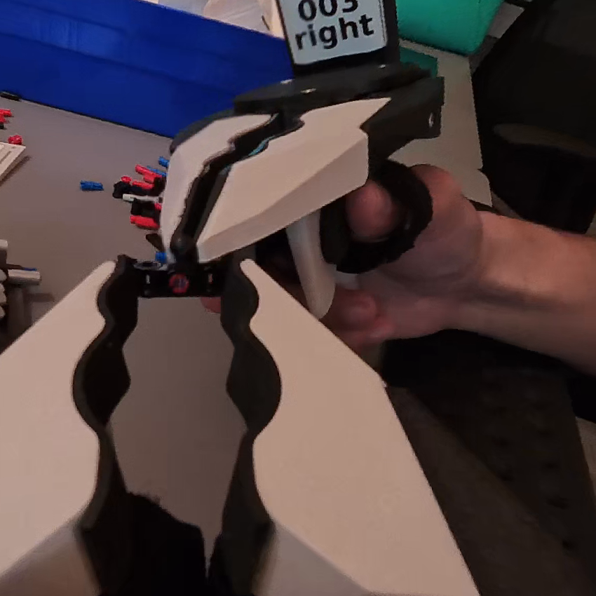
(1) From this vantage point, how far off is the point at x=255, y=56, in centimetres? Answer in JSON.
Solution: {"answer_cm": 46}
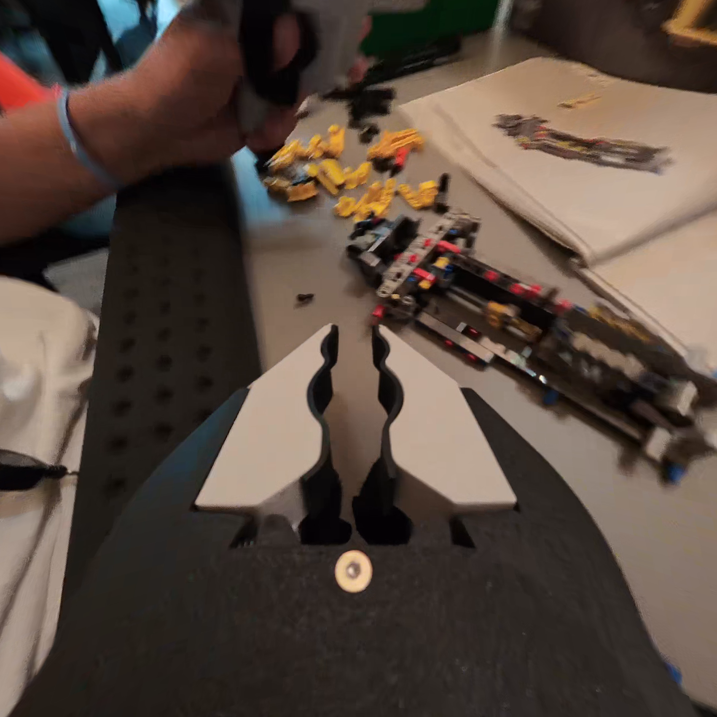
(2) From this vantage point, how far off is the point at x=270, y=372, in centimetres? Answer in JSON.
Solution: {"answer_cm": 10}
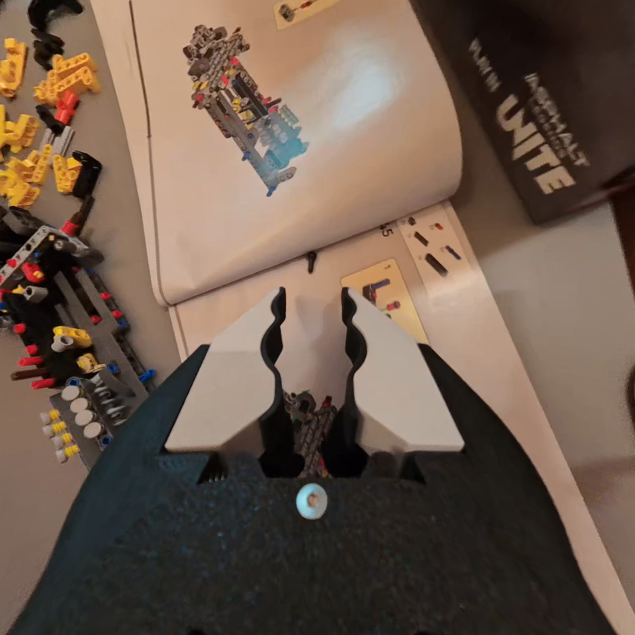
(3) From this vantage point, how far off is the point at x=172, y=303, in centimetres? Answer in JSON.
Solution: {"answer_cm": 18}
